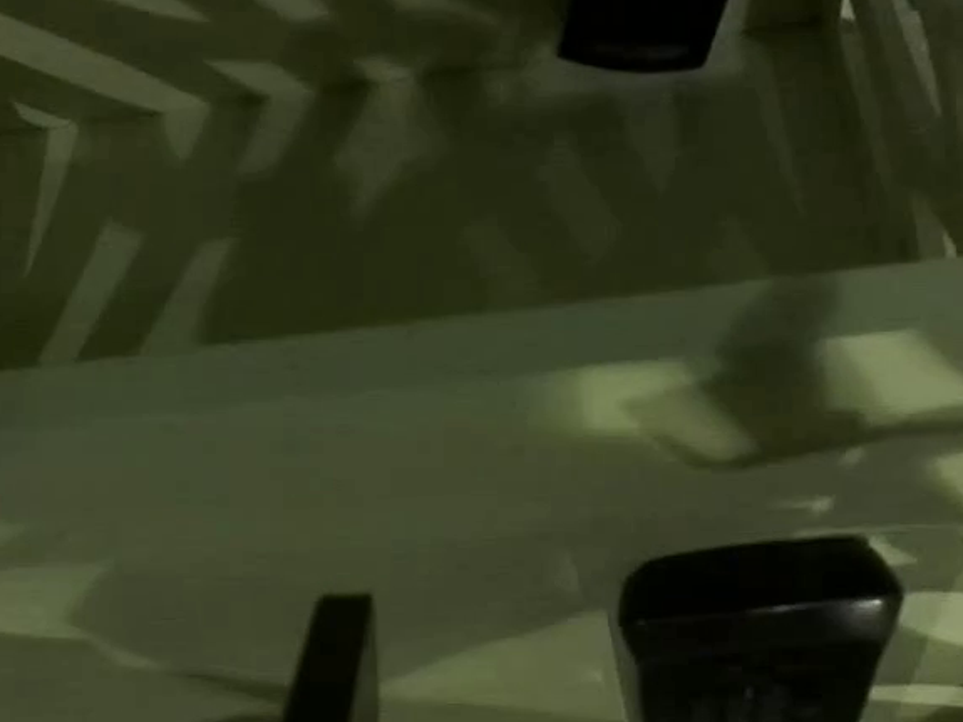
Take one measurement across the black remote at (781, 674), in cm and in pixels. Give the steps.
Real size ~ 5.2 cm
Endpoints: (623, 694), (879, 663)
Apparent size = sqrt((879 - 623)**2 + (694 - 663)**2) = 258 px
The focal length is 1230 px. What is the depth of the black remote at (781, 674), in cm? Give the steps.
Distance from the camera = focal length * real size / apparent size = 1230 * 5.2 / 258 = 24.8 cm
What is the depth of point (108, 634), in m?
0.259
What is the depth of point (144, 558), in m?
0.229
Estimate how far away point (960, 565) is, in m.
0.253
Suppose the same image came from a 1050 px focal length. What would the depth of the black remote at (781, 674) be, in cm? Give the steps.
Distance from the camera = focal length * real size / apparent size = 1050 * 5.2 / 258 = 21.2 cm
